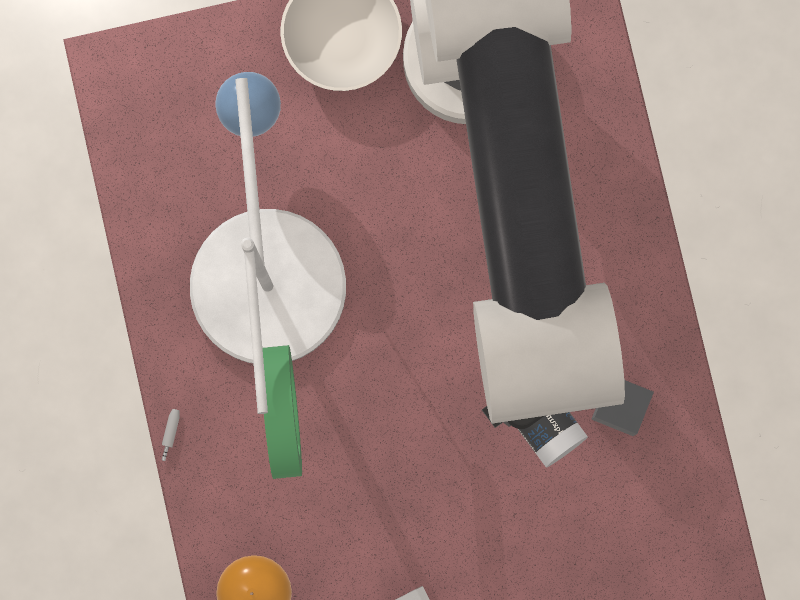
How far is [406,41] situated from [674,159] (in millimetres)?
783

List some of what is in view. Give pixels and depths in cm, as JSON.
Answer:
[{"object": "ball", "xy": [258, 99], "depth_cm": 223.3}]

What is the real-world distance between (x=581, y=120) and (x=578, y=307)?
521 millimetres

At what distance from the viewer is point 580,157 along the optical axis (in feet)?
7.663

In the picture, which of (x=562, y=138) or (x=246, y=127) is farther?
(x=246, y=127)

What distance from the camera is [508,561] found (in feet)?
7.533

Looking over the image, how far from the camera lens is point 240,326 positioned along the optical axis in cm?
230.5

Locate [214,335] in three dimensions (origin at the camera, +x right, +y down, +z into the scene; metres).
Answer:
(-0.174, 0.033, 2.304)

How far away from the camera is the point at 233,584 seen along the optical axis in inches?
87.99

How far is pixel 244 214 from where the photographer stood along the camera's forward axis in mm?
2317

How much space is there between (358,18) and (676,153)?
0.779 meters

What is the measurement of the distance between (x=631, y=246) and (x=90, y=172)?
0.920m

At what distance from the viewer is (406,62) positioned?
2.311 m

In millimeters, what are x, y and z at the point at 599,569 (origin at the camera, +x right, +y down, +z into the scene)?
(186, 251, 2295)

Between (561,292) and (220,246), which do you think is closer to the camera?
(561,292)

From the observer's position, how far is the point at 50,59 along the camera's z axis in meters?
3.032

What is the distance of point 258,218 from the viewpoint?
2159 mm

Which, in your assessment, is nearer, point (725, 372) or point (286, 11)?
point (286, 11)
